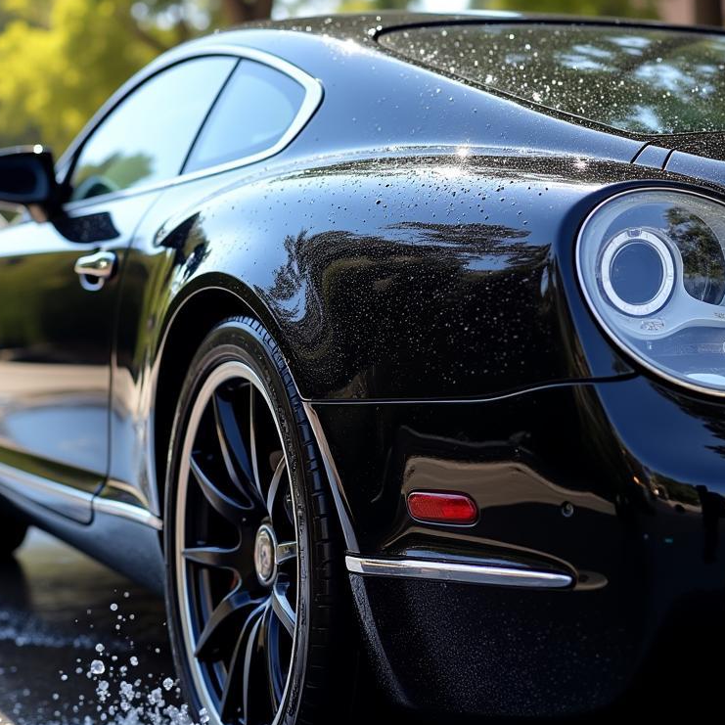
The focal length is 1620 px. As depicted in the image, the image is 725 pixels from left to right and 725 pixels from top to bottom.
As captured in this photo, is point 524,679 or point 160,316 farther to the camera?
point 160,316

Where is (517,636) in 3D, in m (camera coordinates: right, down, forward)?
(0.22, 0.39, 2.30)

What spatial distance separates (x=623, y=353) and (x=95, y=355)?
184cm

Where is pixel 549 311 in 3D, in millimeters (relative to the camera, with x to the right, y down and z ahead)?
(259, -70, 2253)

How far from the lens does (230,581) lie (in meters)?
3.12

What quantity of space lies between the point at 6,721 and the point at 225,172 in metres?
1.32

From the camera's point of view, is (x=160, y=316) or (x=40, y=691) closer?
(x=160, y=316)

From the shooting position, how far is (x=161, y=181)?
3895 millimetres

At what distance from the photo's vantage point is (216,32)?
4.05 meters

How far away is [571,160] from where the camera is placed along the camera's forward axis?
250cm

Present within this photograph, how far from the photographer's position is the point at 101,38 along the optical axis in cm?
3481

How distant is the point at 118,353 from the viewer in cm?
358

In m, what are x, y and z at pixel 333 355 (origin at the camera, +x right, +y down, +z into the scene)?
(-0.05, -0.01, 2.57)

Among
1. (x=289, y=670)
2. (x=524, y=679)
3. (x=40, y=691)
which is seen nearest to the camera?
(x=524, y=679)

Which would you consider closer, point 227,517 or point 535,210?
point 535,210

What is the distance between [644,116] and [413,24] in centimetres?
101

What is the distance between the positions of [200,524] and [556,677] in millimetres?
1060

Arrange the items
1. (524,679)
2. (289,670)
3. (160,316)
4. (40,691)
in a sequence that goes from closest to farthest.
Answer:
1. (524,679)
2. (289,670)
3. (160,316)
4. (40,691)

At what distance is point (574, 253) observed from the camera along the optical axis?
2.27m

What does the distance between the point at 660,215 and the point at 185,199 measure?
1464mm

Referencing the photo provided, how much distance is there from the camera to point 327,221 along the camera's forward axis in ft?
8.88

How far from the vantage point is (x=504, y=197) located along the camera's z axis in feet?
7.96

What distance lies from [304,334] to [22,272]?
2.01 m
